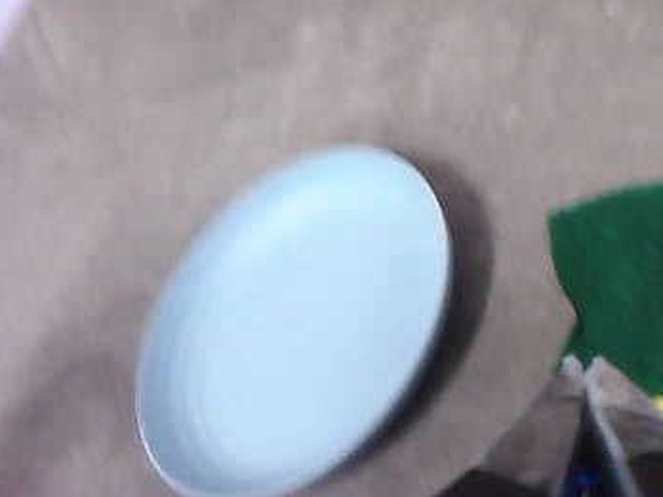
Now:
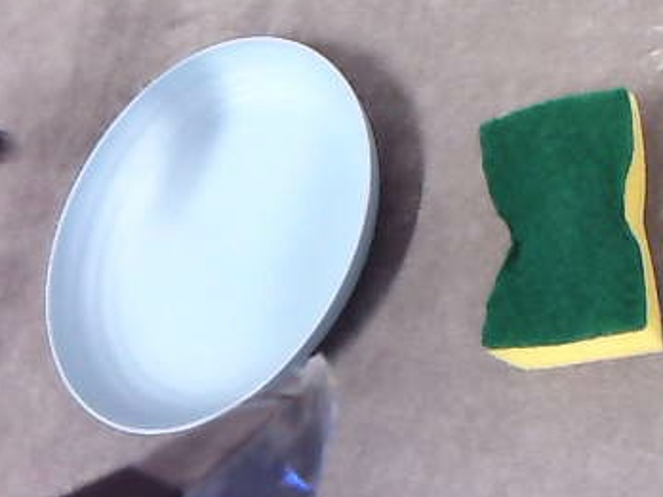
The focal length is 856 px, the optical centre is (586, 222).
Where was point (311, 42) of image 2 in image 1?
[395, 151]
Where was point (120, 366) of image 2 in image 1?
[201, 448]
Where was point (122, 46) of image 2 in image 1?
[222, 165]
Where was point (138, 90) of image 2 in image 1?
[233, 202]
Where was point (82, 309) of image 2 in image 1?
[169, 396]
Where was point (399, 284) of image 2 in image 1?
[468, 366]
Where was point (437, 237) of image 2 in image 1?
[505, 321]
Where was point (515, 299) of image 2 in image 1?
hidden
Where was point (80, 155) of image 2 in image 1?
[176, 260]
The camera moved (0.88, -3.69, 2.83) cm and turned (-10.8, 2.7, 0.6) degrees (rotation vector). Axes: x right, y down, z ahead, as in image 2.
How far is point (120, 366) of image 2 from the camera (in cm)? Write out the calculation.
Match in image 1: (201, 448)
Lens distortion: small
Corrected for the turn = (201, 448) rotated by (10.8, -2.7, -0.6) degrees = (166, 289)
Disparity in y = 289 − 366 = -77 px
Pixels from centre = 289 − 222 = 67 px
Depth = (focal length × move down − pixels from centre × move ahead) ÷ disparity = (856 × (-3.69) − 67 × 2.83) ÷ (-77) = (-3158.64 − 189.61) ÷ (-77) = -3348.25 ÷ (-77) = 43.5 cm
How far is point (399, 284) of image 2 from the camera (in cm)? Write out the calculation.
Match in image 1: (468, 366)
Lens distortion: small
Corrected for the turn = (468, 366) rotated by (10.8, -2.7, -0.6) degrees = (429, 205)
Disparity in y = 205 − 284 = -79 px
Pixels from centre = 205 − 222 = -17 px
Depth = (focal length × move down − pixels from centre × move ahead) ÷ disparity = (856 × (-3.69) − (-17) × 2.83) ÷ (-79) = (-3158.64 − (-48.11)) ÷ (-79) = -3110.53 ÷ (-79) = 39.4 cm
